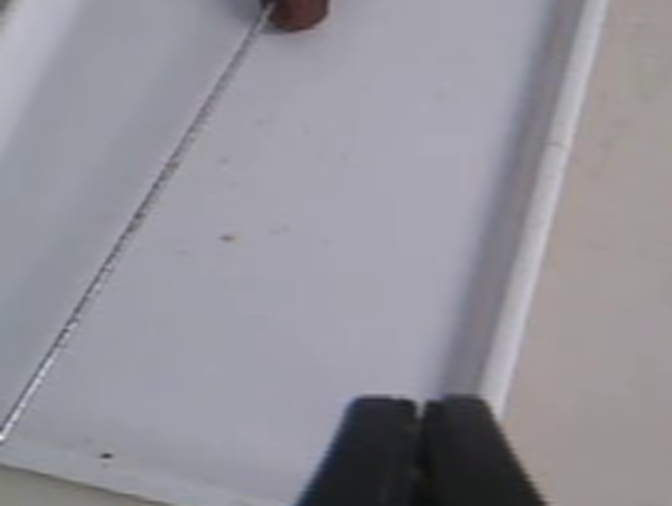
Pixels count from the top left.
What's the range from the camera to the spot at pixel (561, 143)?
32.8cm
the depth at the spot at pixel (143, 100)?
38.2cm
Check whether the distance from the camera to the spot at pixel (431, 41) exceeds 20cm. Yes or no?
Yes
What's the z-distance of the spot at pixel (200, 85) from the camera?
37.8cm
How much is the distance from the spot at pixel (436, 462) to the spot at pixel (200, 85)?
28.9cm
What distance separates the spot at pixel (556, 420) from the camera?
30.2cm
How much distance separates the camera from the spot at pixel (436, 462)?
10.2cm
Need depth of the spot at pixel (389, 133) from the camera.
35.2cm
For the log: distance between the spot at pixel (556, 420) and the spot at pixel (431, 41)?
12.4cm
